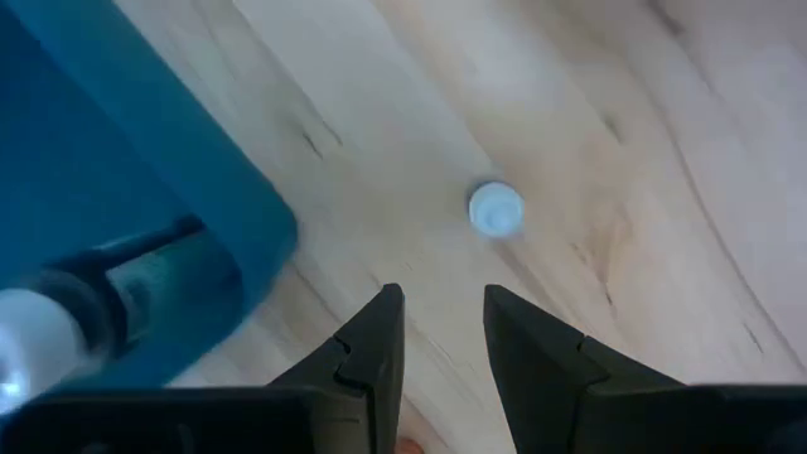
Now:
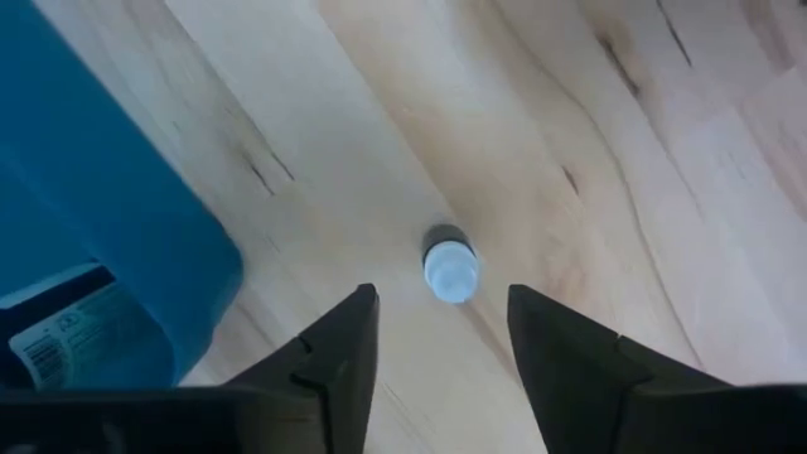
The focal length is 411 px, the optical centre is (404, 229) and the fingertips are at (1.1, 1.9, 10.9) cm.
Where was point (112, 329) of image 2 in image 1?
[188, 274]
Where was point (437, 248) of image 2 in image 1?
[482, 189]
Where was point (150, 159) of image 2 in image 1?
[214, 132]
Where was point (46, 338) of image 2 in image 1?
[136, 275]
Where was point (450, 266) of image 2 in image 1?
[496, 202]
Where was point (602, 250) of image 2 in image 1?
[647, 196]
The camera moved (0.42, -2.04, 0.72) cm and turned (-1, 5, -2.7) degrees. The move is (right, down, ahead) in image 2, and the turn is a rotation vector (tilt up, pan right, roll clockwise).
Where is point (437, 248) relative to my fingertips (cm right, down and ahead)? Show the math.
Match in image 1: (482, 189)
Lens distortion: small
With the camera's turn undone = (482, 189) rotated by (1, -5, 2.7) degrees = (447, 185)
Disparity in y = 185 − 248 = -63 px
Pixels from centre = 185 − 229 = -44 px
Depth = (focal length × move down − pixels from centre × move ahead) ÷ disparity = (411 × (-2.04) − (-44) × 0.72) ÷ (-63) = (-838.44 − (-31.68)) ÷ (-63) = -806.76 ÷ (-63) = 12.8 cm
Right of the camera = (x − centre x) × depth ÷ focal length = (437 − 404) × 12.8 ÷ 411 = 1.0 cm
Down from the camera = (y − centre y) × depth ÷ focal length = (248 − 229) × 12.8 ÷ 411 = 0.6 cm
Offset = (right, down, depth) − fingertips = (1.0, 0.6, 12.8) − (1.1, 1.9, 10.9) = (-0.1, -1.3, 1.9) cm
Between the fingers? no
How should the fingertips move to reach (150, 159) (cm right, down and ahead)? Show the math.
Match in image 1: (214, 132)
Lens distortion: small
With the camera's turn undone = (214, 132) rotated by (1, -5, 2.7) degrees = (173, 110)
Disparity in y = 110 − 159 = -49 px
Pixels from centre = 110 − 229 = -119 px
Depth = (focal length × move down − pixels from centre × move ahead) ÷ disparity = (411 × (-2.04) − (-119) × 0.72) ÷ (-49) = (-838.44 − (-85.68)) ÷ (-49) = -752.76 ÷ (-49) = 15.4 cm
Right of the camera = (x − centre x) × depth ÷ focal length = (150 − 404) × 15.4 ÷ 411 = -9.5 cm
Down from the camera = (y − centre y) × depth ÷ focal length = (159 − 229) × 15.4 ÷ 411 = -2.6 cm
Offset = (right, down, depth) − fingertips = (-9.5, -2.6, 15.4) − (1.1, 1.9, 10.9) = (-10.6, -4.5, 4.5) cm
Between the fingers? no
